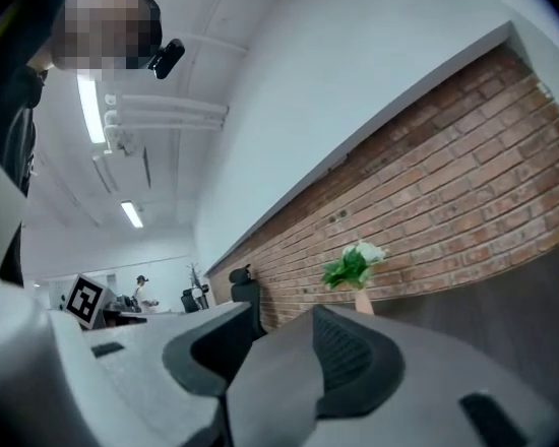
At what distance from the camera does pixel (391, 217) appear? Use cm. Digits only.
54.0
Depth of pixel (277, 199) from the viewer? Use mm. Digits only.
915
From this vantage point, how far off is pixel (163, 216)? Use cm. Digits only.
378.2
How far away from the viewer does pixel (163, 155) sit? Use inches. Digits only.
85.9
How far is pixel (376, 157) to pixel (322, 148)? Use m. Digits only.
0.237
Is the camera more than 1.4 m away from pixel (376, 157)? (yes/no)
No.
